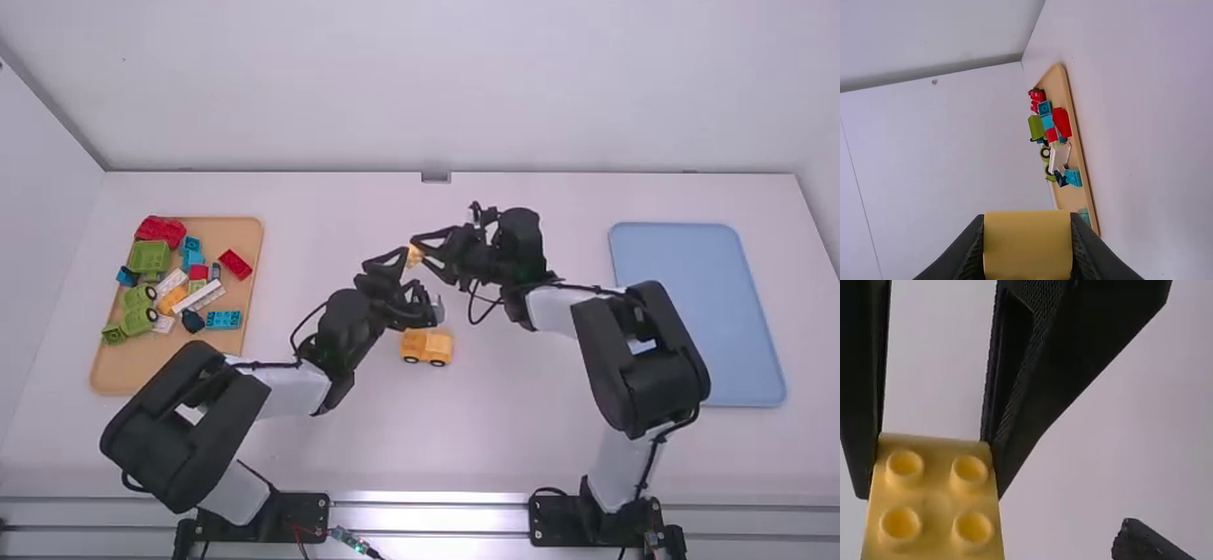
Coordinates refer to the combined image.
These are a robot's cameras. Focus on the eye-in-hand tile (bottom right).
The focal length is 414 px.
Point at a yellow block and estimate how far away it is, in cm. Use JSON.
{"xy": [932, 518], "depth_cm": 9.2}
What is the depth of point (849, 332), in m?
0.08
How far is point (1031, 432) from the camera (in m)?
0.10
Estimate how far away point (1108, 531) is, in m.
0.28
